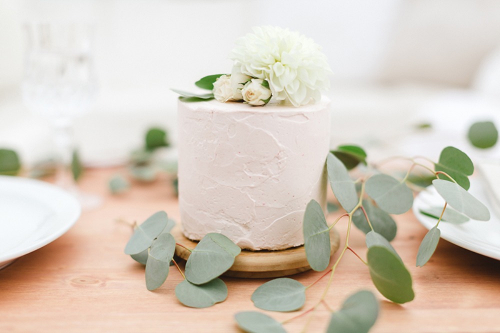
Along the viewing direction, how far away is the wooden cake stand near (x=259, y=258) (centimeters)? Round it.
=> around 68 cm
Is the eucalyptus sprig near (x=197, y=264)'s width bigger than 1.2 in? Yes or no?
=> yes
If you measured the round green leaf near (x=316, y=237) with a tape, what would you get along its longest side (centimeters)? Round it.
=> around 6 cm
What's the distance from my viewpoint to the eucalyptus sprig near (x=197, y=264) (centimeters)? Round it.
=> around 66 cm
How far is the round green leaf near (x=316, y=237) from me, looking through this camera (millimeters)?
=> around 656 mm
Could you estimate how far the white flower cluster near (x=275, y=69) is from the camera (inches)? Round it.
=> around 26 in
